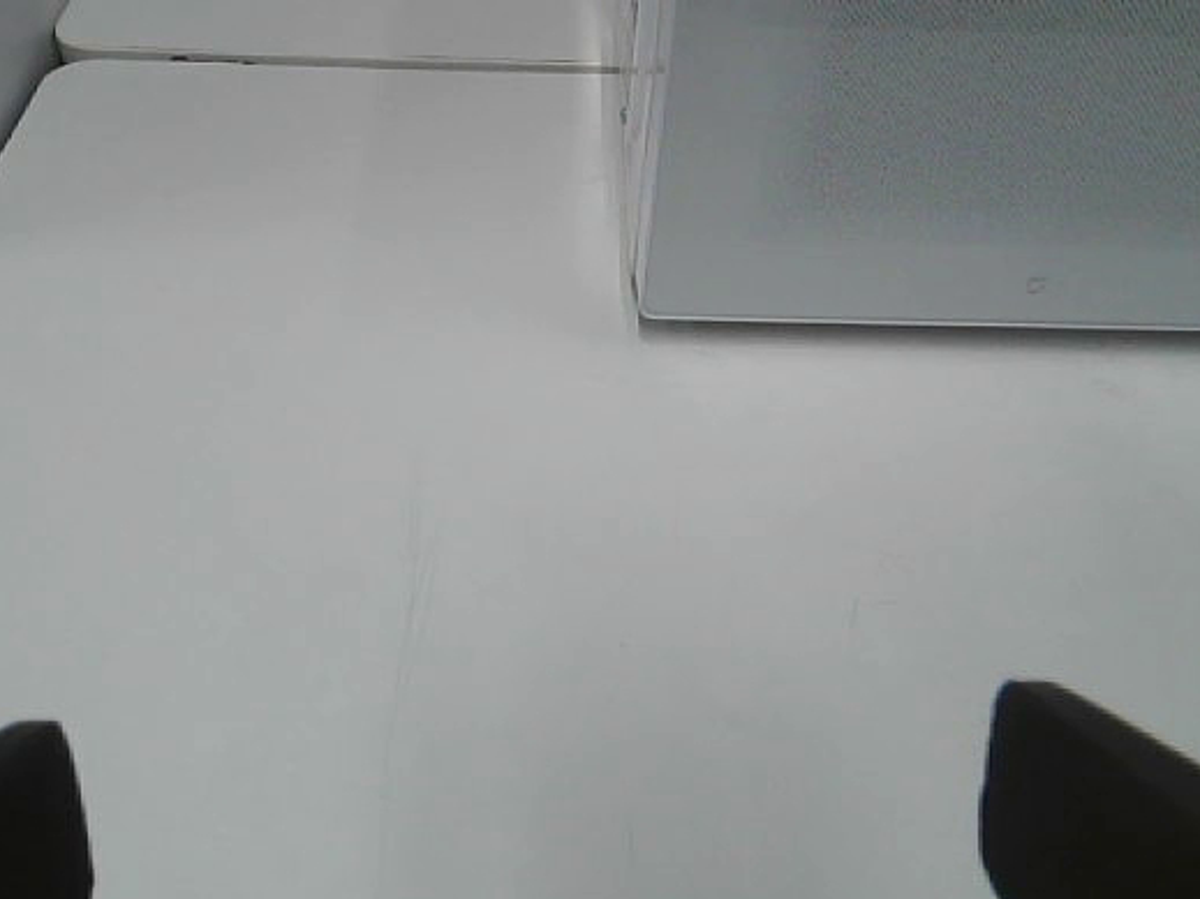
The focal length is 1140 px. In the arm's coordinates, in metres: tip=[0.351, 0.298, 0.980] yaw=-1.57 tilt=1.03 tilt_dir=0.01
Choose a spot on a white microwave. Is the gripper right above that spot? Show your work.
White microwave: at (1032, 162)
Where the gripper would land: below the image
Error right in the image: about 0.202 m
Error up in the image: about 0.351 m
Image right, in the arm's axes = (cos(yaw), sin(yaw)) = (cos(-1.57), sin(-1.57)) = (0.001, -1.000)
Image up, in the arm's axes = (-sin(yaw), cos(yaw)) = (1.000, 0.001)
Move = error right * image right + error up * image up = 0.202 * (0.001, -1.000) + 0.351 * (1.000, 0.001) = (0.351, -0.202) m
Target = tip + move = (0.351, 0.298) + (0.351, -0.202) = (0.702, 0.096) m
Length of the move = sqrt(0.351^2 + (-0.202)^2) = 0.405 m
Lined up (within 0.02 m)? 0.405 >= 0.02, so no
